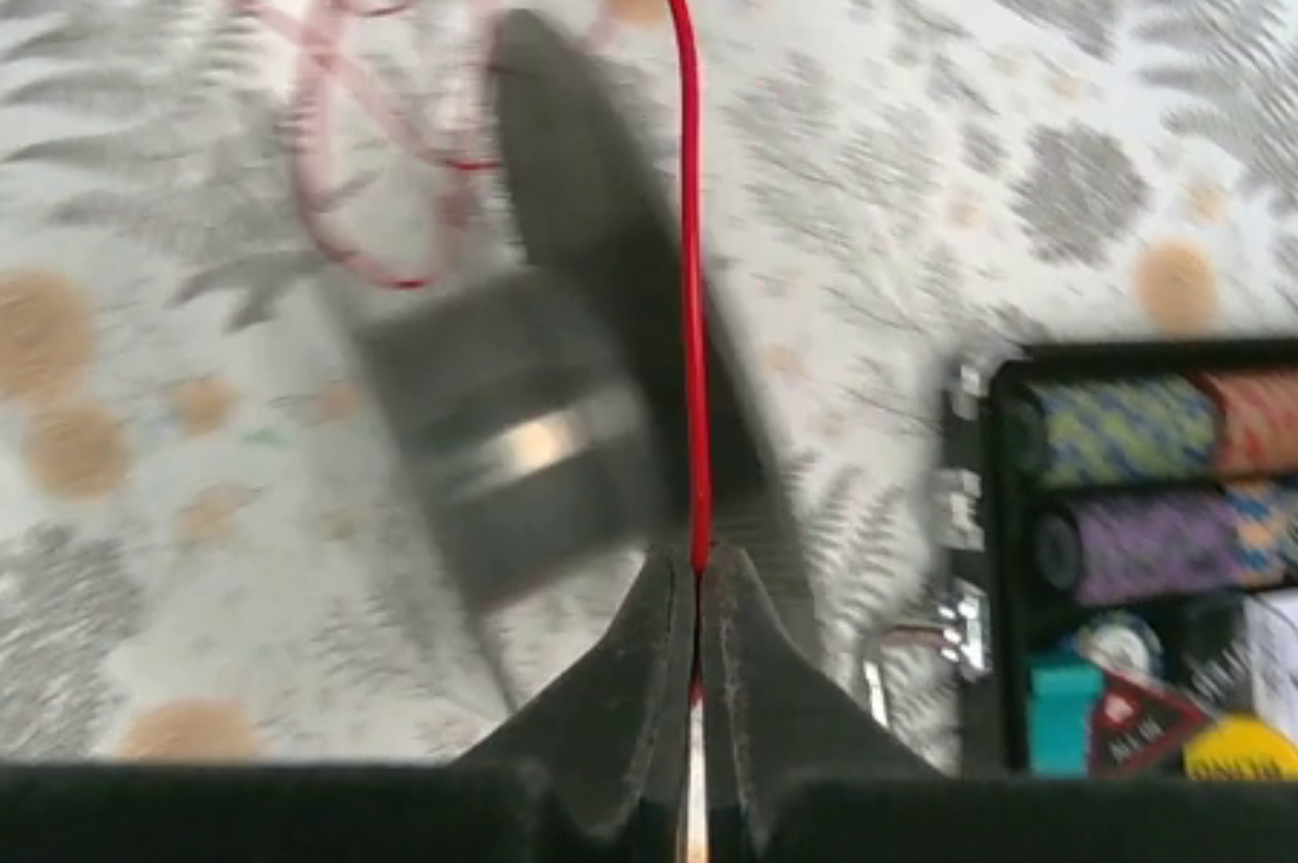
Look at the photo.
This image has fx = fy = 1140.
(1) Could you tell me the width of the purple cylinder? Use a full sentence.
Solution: The width across the purple cylinder works out to 1.5 inches.
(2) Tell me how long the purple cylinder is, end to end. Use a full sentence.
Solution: Taking its longest dimension, the purple cylinder measures about 2.9 inches.
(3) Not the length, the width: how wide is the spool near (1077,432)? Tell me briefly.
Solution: Edge to edge, the spool near (1077,432) spans 1.4 inches.
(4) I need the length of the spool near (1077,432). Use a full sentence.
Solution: In real life, the spool near (1077,432) is about 3.0 inches long.
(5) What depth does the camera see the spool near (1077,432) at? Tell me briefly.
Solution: The depth at the spool near (1077,432) is 15.8 inches.
